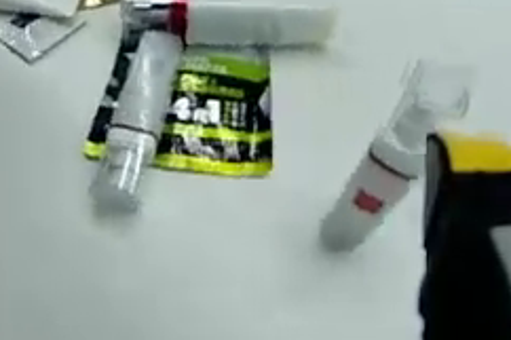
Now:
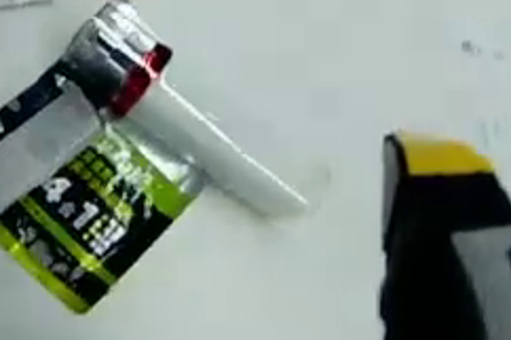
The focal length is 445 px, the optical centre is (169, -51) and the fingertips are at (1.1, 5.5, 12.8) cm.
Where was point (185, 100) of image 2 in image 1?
[216, 2]
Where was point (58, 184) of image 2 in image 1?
[180, 105]
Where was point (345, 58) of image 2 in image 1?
out of view
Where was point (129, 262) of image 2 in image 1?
[268, 119]
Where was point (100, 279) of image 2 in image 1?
[261, 141]
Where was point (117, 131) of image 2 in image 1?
[189, 55]
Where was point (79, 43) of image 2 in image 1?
[126, 17]
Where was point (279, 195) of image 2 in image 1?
[319, 15]
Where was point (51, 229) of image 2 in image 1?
[200, 133]
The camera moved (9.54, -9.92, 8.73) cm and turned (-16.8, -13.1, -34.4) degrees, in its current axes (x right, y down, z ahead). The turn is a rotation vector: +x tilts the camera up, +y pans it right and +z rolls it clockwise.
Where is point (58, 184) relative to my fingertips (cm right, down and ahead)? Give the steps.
Same point in image 1: (180, 105)
Lens distortion: too large to triangulate
Estimated depth ≈ 21.0 cm
Right of the camera ≈ -6.0 cm
Down from the camera ≈ 12.7 cm
Offset = (right, down, depth) - fingertips = (-6.0, 12.7, 21.0) - (1.1, 5.5, 12.8) = (-7.1, 7.2, 8.2) cm
Between the fingers? no
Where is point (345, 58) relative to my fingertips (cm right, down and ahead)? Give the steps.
Same point in image 1: out of view, so can't triangulate
Estimated depth ≈ 32.1 cm
Right of the camera ≈ 13.8 cm
Down from the camera ≈ 8.5 cm
Offset = (right, down, depth) - fingertips = (13.8, 8.5, 32.1) - (1.1, 5.5, 12.8) = (12.7, 3.0, 19.3) cm
Between the fingers? no
